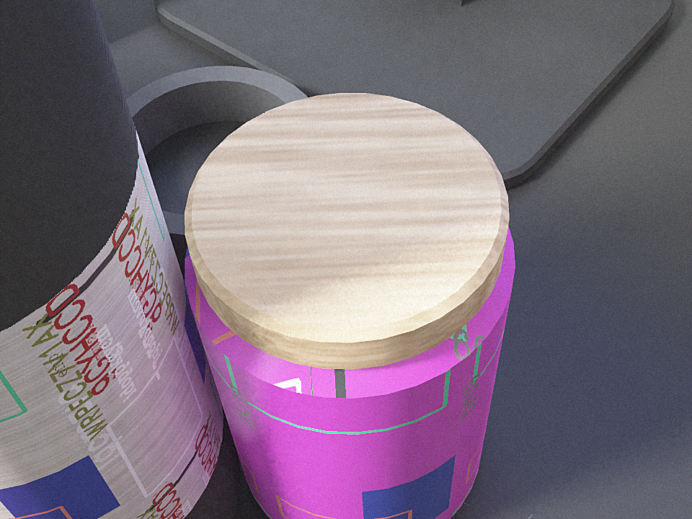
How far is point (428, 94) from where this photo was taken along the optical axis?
1.313 feet

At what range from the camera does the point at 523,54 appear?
16.29 inches

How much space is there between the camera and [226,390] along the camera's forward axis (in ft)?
0.747

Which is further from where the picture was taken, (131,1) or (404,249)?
(131,1)

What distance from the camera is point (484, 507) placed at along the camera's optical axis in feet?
0.971

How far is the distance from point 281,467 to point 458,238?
8.4cm

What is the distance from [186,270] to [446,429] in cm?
7.6

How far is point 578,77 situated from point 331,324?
10.21 inches

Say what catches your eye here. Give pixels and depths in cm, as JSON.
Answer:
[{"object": "jar", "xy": [352, 303], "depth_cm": 19.0}]

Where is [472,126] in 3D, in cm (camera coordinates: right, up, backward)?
(5.4, 5.7, -38.7)

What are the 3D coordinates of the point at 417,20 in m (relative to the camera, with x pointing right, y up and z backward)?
(0.034, 0.115, -0.431)

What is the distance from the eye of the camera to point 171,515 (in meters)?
0.248

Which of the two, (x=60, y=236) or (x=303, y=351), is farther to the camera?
(x=303, y=351)

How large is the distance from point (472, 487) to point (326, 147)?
0.460 ft

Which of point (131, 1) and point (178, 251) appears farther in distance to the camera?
point (131, 1)

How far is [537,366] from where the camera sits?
0.327m

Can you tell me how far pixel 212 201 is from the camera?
0.209 m

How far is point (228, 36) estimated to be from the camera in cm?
43.0
